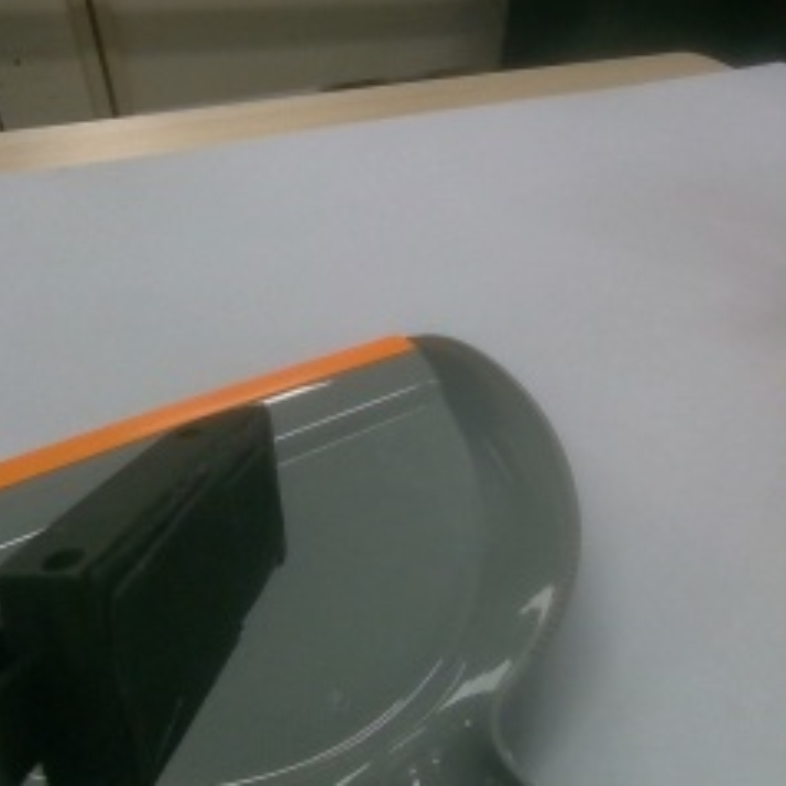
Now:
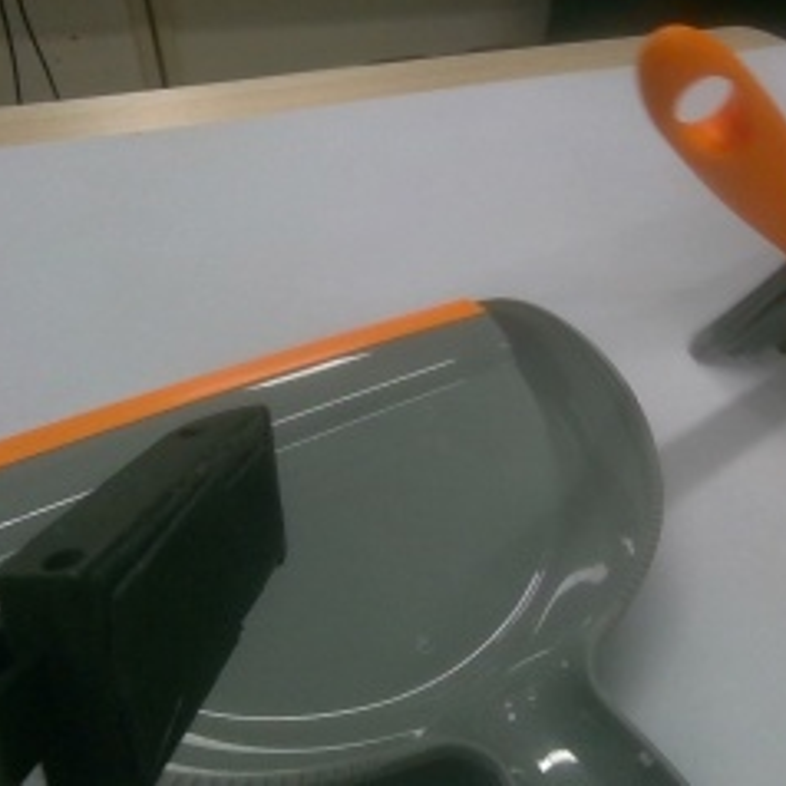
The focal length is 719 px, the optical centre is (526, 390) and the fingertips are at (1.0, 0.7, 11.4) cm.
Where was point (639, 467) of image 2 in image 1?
[560, 508]
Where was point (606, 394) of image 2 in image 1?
[533, 430]
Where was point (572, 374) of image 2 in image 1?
[502, 410]
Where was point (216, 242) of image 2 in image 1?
[149, 280]
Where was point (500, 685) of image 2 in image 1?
[405, 749]
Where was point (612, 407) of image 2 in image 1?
[539, 443]
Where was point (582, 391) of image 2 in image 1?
[513, 424]
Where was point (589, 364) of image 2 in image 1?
[515, 401]
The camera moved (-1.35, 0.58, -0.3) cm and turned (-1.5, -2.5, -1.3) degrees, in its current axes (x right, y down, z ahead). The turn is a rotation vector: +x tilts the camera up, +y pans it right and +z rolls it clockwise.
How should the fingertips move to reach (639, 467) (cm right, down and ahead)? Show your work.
In image 1: (560, 508)
Lens distortion: small
Without the rotation = (560, 508) rotated by (1.5, 2.5, 1.3) degrees = (589, 490)
Shift in x = 589 - 639 = -50 px
Pixels from centre = 589 - 526 = 63 px
Depth = (focal length * move right - pixels from centre * move ahead) / shift = (719 * (-1.35) - 63 * (-0.3)) / (-50) = (-970.65 - (-18.9)) / (-50) = -951.75 / (-50) = 19.0 cm
Right of the camera = (x - centre x) * depth / focal length = (639 - 526) * 19.0 / 719 = 3.0 cm
Down from the camera = (y - centre y) * depth / focal length = (467 - 390) * 19.0 / 719 = 2.0 cm
From the fingertips = (right, down, depth) - fingertips = (3.0, 2.0, 19.0) - (1.0, 0.7, 11.4) = (2.0, 1.3, 7.6) cm
Would closing now pinch that exact spot? no
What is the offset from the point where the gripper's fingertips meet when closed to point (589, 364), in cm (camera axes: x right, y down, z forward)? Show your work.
In image 1: (515, 401)
Lens distortion: small
Without the rotation = (515, 401) rotated by (1.5, 2.5, 1.3) degrees = (546, 382)
Shift in x = 546 - 589 = -43 px
Pixels from centre = 546 - 526 = 20 px
Depth = (focal length * move right - pixels from centre * move ahead) / shift = (719 * (-1.35) - 20 * (-0.3)) / (-43) = (-970.65 - (-6)) / (-43) = -964.65 / (-43) = 22.4 cm
Right of the camera = (x - centre x) * depth / focal length = (589 - 526) * 22.4 / 719 = 2.0 cm
Down from the camera = (y - centre y) * depth / focal length = (364 - 390) * 22.4 / 719 = -0.8 cm
From the fingertips = (right, down, depth) - fingertips = (2.0, -0.8, 22.4) - (1.0, 0.7, 11.4) = (1.0, -1.5, 11.0) cm
Would closing now pinch that exact spot? no
